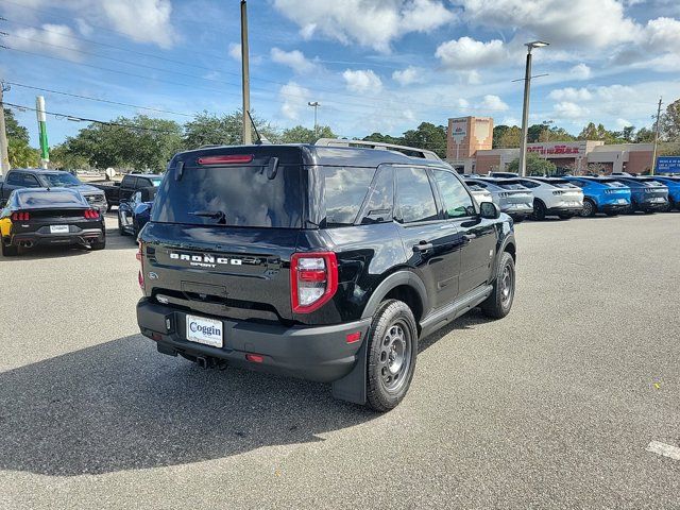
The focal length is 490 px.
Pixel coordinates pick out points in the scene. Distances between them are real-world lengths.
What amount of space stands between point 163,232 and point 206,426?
1.42 meters

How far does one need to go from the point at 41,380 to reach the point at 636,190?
23290 mm

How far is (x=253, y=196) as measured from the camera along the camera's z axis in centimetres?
322

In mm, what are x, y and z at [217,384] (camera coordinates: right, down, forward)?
(-1011, 1063, 4012)

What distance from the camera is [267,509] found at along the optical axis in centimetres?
249

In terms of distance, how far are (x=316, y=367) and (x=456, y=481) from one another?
1026 mm

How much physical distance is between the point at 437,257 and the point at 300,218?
1473 millimetres

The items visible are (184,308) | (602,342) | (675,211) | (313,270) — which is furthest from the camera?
(675,211)

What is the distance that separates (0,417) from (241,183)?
2.38 metres

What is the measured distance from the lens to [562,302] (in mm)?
6617

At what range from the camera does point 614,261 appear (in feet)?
32.0

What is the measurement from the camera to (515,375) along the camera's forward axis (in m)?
4.17

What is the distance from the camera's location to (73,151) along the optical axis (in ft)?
180

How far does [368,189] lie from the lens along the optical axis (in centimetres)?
351

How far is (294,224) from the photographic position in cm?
305

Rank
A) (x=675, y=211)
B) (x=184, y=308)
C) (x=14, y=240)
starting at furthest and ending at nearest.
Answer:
(x=675, y=211) → (x=14, y=240) → (x=184, y=308)

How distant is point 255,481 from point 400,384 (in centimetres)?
134

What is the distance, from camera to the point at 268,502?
2.55 metres

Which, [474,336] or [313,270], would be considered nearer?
[313,270]

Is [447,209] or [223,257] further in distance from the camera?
[447,209]

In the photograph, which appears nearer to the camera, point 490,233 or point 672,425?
point 672,425

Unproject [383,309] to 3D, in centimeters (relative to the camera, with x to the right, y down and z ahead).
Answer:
(30, 38, 341)

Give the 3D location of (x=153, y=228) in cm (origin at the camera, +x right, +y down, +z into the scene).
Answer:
(-142, -20, 370)
